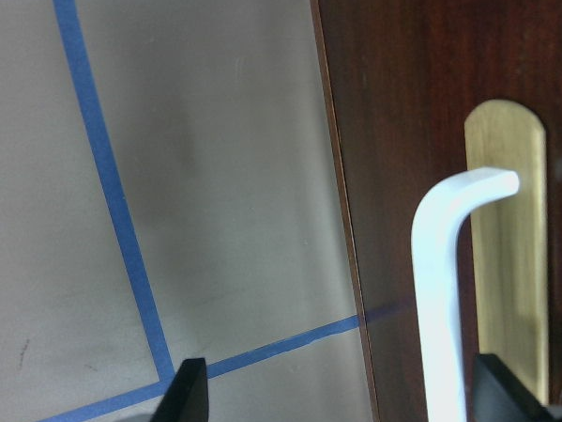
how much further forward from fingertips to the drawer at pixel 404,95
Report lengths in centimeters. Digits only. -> 3.9
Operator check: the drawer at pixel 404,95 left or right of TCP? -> right
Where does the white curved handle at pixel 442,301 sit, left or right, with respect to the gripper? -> right
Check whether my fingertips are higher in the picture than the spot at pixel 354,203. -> no
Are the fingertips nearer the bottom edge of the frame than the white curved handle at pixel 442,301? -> yes
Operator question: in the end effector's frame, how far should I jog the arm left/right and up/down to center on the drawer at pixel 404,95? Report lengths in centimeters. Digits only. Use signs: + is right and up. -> (3.1, 10.3)
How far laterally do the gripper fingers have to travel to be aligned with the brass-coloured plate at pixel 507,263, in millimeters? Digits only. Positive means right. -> 54
